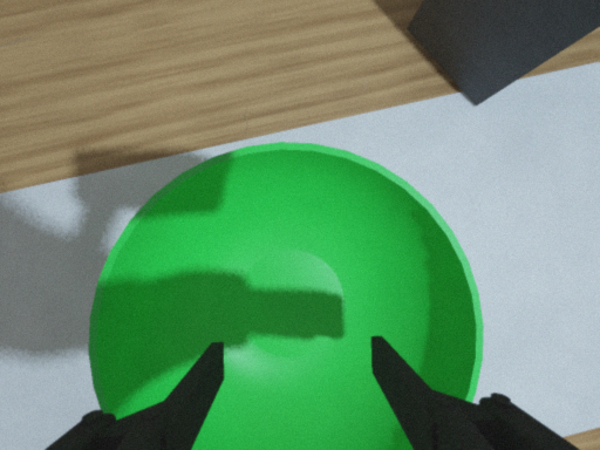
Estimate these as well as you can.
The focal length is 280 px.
Pixel (583,133) and pixel (360,441): which of them is farther from the lens?
pixel (583,133)
Is the distance from the camera to pixel (429,280) smaller than the distance from the camera to the bowl near (285,299)? Write 1 for yes and 0 for no.
1
how far apart the bowl near (285,299) and pixel (1,115)
I need it in metres. Roughly is fine. Number only.
0.19
From where this photo was taken, how far away is pixel (571,104) (metres)? Roughly is fine. Number only.
0.17
Distance from pixel (532,169) to pixel (360,441) (metres)? Roughly is fine. Number only.
0.18
How far off is pixel (74,216) from pixel (429,280) (metres)? Roughly is fine. Number only.
0.20
What distance separates pixel (571,104) from pixel (583,133) (metres)? Roughly is fine. Number only.
0.02
